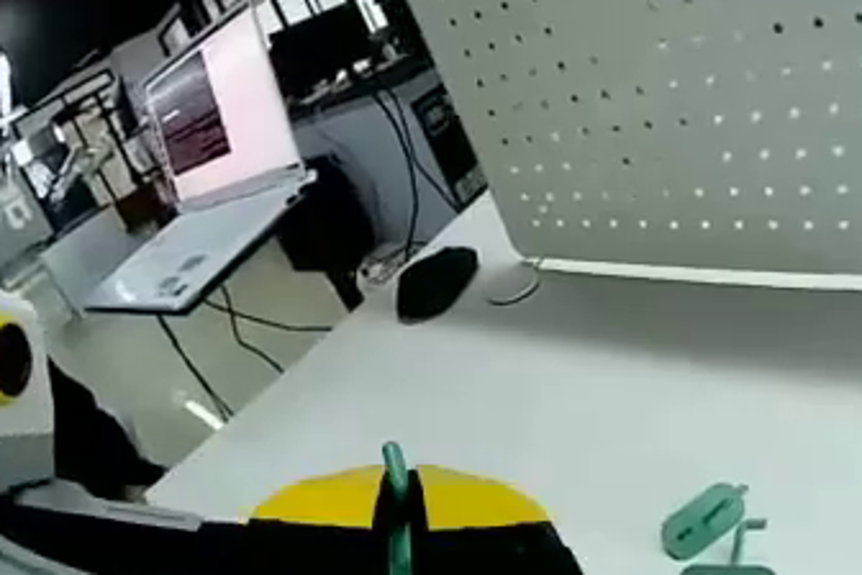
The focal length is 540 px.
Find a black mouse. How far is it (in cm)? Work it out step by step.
Position in the image: (427, 288)
Opposite edges: (397, 303), (475, 264)
Size in the image = sqrt((475 - 397)^2 + (303 - 264)^2) = 87 px
Actual size: about 8.6 cm
Depth = focal length * actual size / size in the image = 540 * 8.6 / 87 = 53.4 cm
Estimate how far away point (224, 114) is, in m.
0.734
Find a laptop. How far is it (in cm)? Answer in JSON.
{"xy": [216, 114], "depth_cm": 74.6}
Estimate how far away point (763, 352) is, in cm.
27.3
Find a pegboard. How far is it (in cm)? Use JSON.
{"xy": [747, 24], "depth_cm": 24.7}
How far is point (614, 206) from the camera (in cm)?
39.0
